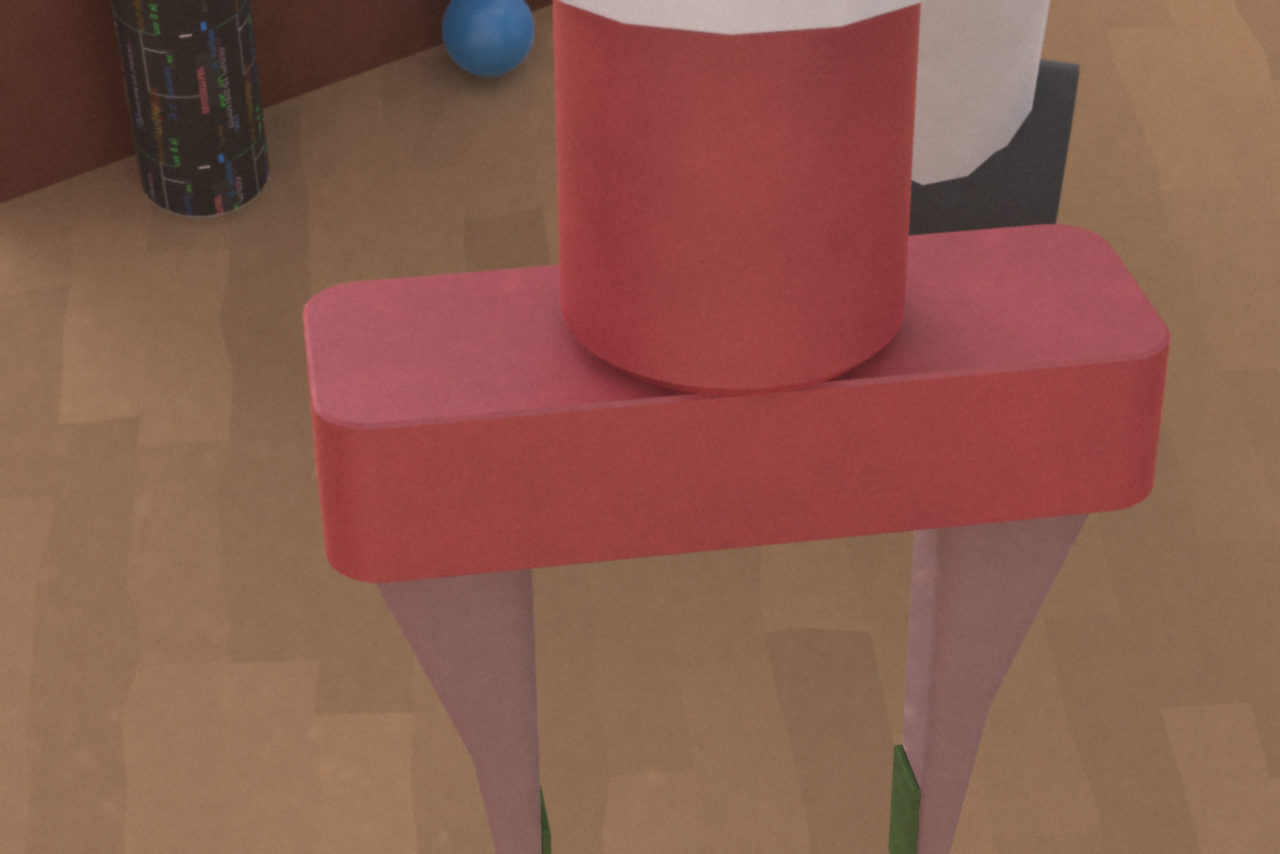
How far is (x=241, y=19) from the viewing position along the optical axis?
100.6 cm

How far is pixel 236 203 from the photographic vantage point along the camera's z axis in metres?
1.061

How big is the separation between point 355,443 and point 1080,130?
0.764 m

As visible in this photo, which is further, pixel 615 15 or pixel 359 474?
pixel 359 474

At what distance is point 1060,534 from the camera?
17.39 inches

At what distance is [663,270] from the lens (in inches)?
15.33

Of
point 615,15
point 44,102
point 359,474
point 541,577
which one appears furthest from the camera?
point 44,102

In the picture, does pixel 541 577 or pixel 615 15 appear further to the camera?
pixel 541 577

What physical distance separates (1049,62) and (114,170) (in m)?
0.395

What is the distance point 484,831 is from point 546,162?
0.336 m

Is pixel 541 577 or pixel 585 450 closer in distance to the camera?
pixel 585 450

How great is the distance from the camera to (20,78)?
3.392 feet

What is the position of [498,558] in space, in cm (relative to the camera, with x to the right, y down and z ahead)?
(-2.2, 2.1, 41.1)

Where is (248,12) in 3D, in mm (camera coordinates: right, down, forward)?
(-153, -162, 1013)

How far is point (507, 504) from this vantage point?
40.6 cm

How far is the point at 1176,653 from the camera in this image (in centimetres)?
92.1

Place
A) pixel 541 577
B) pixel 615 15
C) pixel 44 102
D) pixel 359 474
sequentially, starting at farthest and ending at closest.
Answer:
1. pixel 44 102
2. pixel 541 577
3. pixel 359 474
4. pixel 615 15

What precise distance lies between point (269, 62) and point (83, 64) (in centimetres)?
8.6

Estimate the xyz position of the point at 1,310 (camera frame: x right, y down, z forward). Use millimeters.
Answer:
(-253, -46, 1028)

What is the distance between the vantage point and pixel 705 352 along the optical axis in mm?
395

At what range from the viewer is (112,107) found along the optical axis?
42.08 inches

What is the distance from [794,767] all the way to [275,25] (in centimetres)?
40.4

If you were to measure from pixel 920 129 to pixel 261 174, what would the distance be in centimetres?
30.4
